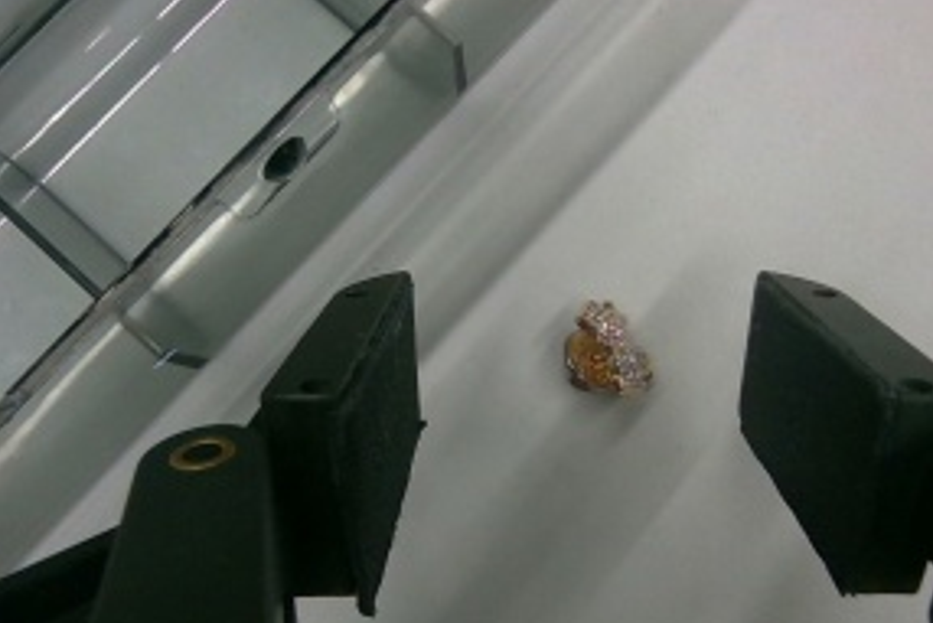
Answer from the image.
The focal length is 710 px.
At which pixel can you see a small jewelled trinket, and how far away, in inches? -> (608, 350), 5 inches
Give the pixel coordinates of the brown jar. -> The camera can't see the brown jar from here.
